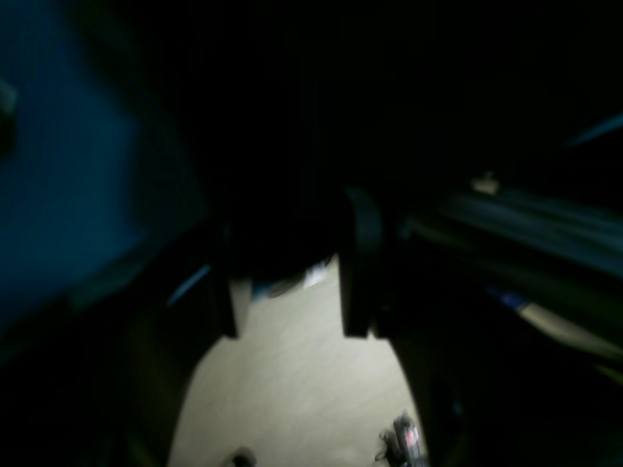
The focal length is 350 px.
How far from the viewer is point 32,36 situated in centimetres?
8.4

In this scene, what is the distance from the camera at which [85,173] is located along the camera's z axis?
97 mm

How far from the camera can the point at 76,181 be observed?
9.7 cm

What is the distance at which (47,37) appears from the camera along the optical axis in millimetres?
85
